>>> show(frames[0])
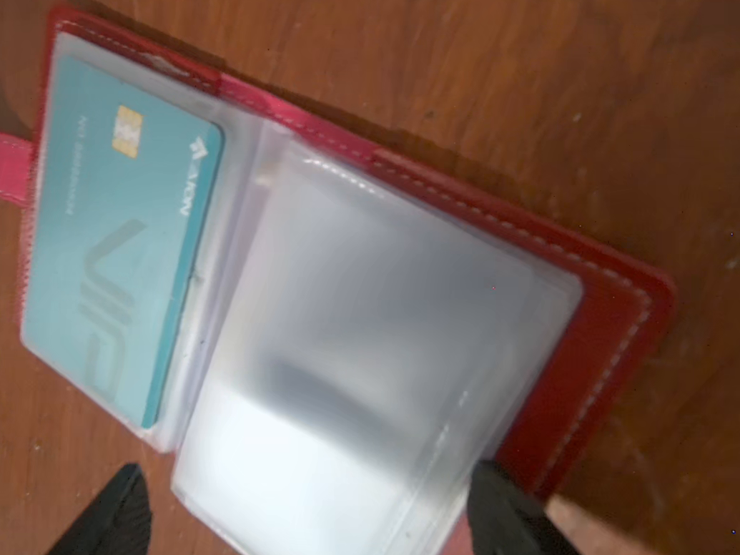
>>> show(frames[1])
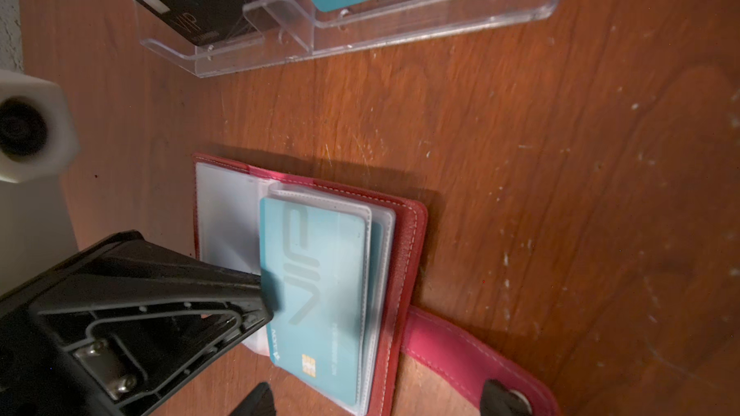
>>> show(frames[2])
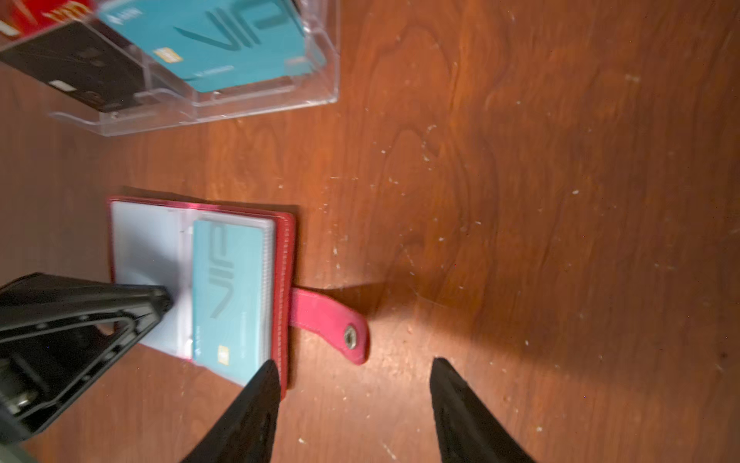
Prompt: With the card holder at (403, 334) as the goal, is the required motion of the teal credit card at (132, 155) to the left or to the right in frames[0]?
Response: right

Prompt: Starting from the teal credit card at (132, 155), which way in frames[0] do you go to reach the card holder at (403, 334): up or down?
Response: down

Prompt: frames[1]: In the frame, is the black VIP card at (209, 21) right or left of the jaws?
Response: left

